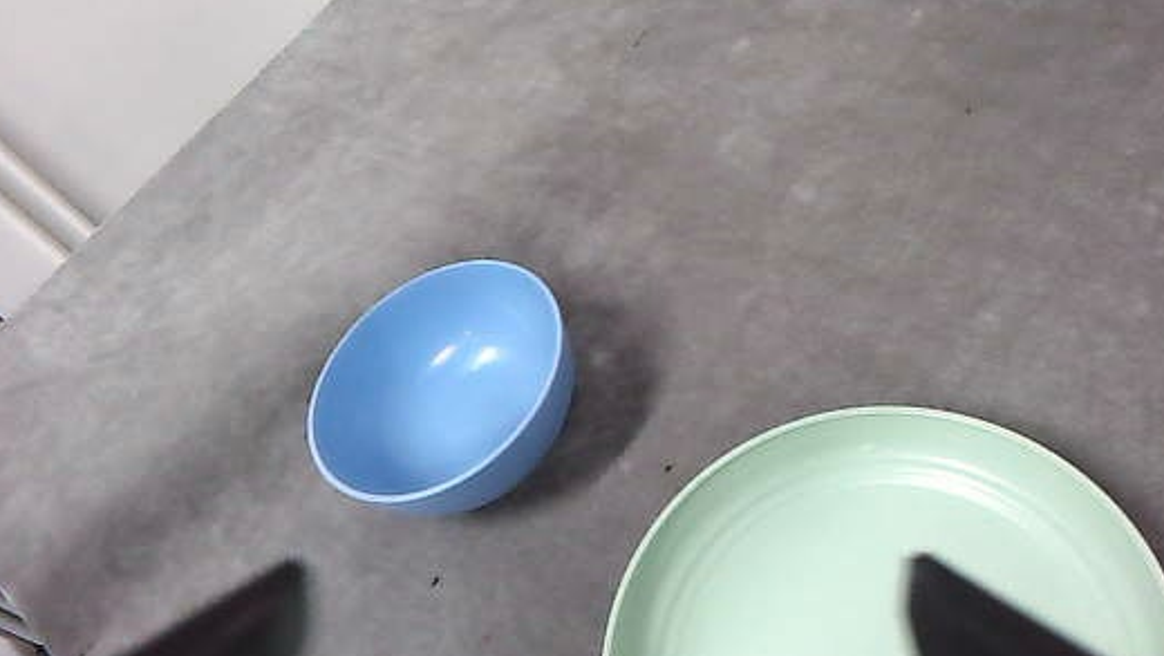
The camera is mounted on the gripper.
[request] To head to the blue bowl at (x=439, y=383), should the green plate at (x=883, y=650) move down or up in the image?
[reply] up
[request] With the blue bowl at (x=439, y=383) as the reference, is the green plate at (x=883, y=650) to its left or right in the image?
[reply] right
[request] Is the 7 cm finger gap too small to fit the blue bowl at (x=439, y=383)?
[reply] Yep
